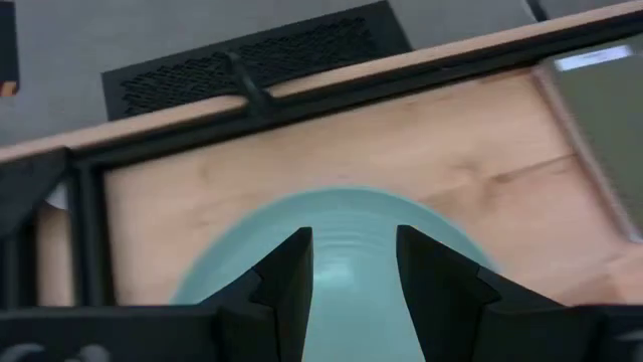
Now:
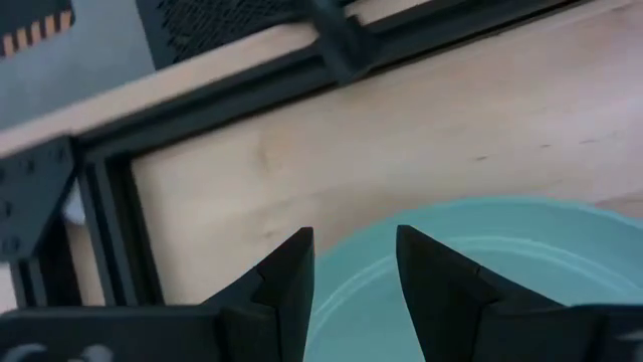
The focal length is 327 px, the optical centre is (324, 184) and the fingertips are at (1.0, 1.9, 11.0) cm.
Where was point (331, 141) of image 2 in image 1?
[251, 164]
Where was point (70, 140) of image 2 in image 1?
[66, 150]
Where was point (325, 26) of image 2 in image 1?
[251, 97]
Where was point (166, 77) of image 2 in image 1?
[135, 121]
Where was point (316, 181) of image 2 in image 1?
[241, 189]
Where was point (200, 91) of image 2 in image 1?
[164, 127]
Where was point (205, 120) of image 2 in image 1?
[164, 146]
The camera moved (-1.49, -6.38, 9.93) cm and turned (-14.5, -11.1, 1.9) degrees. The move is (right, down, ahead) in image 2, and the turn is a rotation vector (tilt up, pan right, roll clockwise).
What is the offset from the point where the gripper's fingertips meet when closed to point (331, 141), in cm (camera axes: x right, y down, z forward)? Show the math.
Same point in image 1: (251, 164)
Lens distortion: small
With the camera's turn undone = (251, 164) rotated by (14.5, 11.1, -1.9) degrees = (312, 81)
Parallax in y = 81 - 141 = -60 px
Pixels from centre = 81 - 184 = -103 px
Depth = (focal length × move down - pixels from centre × move ahead) / parallax = (327 × (-6.38) - (-103) × 9.93) / (-60) = (-2086.26 - (-1022.79)) / (-60) = -1063.47 / (-60) = 17.7 cm
Right of the camera = (x - centre x) × depth / focal length = (331 - 324) × 17.7 / 327 = 0.4 cm
Down from the camera = (y - centre y) × depth / focal length = (141 - 184) × 17.7 / 327 = -2.3 cm
Offset = (right, down, depth) - fingertips = (0.4, -2.3, 17.7) - (1.0, 1.9, 11.0) = (-0.6, -4.2, 6.7) cm
Between the fingers? no
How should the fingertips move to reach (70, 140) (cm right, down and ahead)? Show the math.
Same point in image 1: (66, 150)
Lens distortion: small
With the camera's turn undone = (66, 150) rotated by (14.5, 11.1, -1.9) degrees = (144, 79)
Parallax in x = 144 - 70 = 74 px
Pixels from centre = 144 - 324 = -180 px
Depth = (focal length × move right - pixels from centre × move ahead) / parallax = (327 × (-1.49) - (-180) × 9.93) / 74 = (-487.23 - (-1787.4)) / 74 = 1300.17 / 74 = 17.6 cm
Right of the camera ≈ -13.9 cm
Down from the camera ≈ -2.4 cm
Offset = (right, down, depth) - fingertips = (-13.9, -2.4, 17.6) - (1.0, 1.9, 11.0) = (-14.9, -4.3, 6.6) cm
Between the fingers? no
